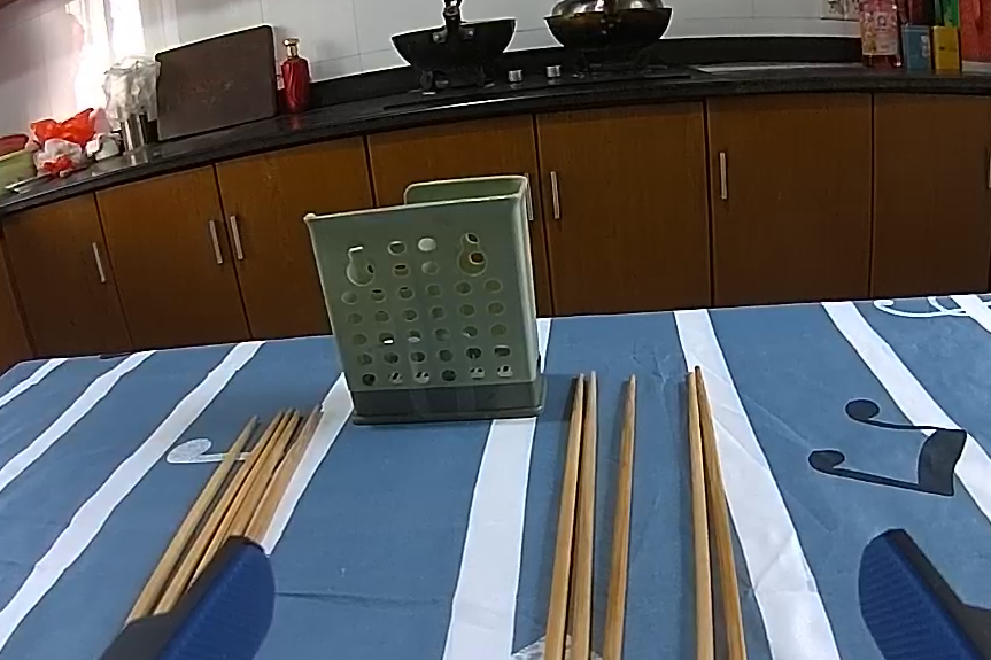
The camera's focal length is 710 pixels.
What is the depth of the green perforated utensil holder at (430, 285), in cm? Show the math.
Real span ≈ 13.1 cm
Opposite edges: (328, 309), (534, 294)
Span in the image = sqrt((534 - 328)^2 + (309 - 294)^2) = 207 px
Depth = focal length * real span / span in the image = 710 * 13.1 / 207 = 44.9 cm
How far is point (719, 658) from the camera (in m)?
0.25
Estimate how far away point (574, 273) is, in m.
1.63
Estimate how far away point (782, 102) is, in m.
1.49
